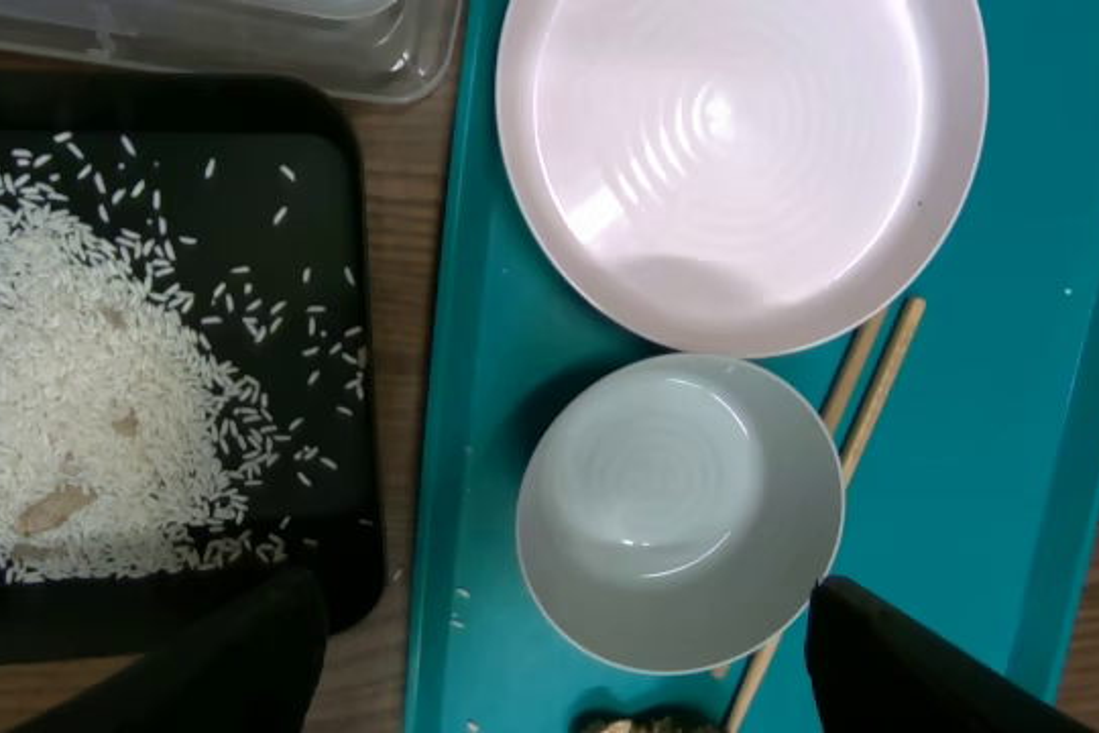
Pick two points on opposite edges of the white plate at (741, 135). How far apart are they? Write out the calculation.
True span ≈ 17.7 cm
Edges: (511, 178), (971, 178)
Span in pixels = 971 - 511 = 460 px
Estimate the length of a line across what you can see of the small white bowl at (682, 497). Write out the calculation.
True span ≈ 11.8 cm
Edges: (680, 355), (680, 672)
Span in pixels = 672 - 355 = 317 px
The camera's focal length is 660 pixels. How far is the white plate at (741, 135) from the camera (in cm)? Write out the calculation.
Depth = focal length · true span / span in pixels = 660 · 17.7 / 460 = 25.4 cm
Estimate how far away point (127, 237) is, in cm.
23.4
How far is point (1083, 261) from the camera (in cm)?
29.0
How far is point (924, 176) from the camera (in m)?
0.260
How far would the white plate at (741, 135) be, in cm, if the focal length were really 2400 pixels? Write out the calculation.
Depth = focal length · true span / span in pixels = 2400 · 17.7 / 460 = 92.3 cm
